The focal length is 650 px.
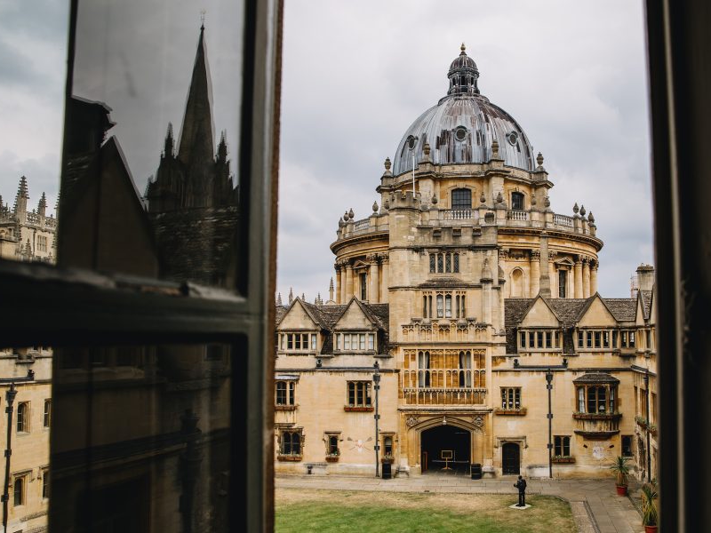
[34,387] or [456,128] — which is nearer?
[34,387]

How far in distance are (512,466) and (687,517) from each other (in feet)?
88.2

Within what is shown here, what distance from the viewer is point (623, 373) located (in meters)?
26.6

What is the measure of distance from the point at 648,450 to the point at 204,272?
997 inches

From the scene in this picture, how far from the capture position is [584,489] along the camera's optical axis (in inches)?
944

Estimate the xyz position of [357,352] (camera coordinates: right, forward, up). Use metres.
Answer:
(0.10, 27.56, -3.62)

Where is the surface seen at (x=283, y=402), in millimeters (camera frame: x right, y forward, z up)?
(-3015, 27522, -5753)

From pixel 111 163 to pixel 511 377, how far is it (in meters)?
26.7

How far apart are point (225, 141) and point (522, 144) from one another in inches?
1616

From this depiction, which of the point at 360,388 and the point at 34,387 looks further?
the point at 360,388

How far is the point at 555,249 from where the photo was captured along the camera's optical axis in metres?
35.9

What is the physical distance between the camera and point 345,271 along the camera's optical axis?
3929 centimetres

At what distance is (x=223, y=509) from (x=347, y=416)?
2628 centimetres

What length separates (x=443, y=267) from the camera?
27288mm

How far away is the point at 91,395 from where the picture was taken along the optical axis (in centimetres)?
149

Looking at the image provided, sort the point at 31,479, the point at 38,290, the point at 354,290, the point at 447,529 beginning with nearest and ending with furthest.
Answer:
the point at 38,290
the point at 31,479
the point at 447,529
the point at 354,290

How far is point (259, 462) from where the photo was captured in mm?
1545

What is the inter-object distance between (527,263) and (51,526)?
3530cm

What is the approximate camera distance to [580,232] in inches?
1461

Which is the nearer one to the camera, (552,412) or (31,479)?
(31,479)

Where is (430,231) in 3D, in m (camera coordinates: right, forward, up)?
(3.17, 27.53, 1.48)

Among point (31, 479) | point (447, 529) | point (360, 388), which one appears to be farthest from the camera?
point (360, 388)

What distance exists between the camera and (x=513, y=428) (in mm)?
26410
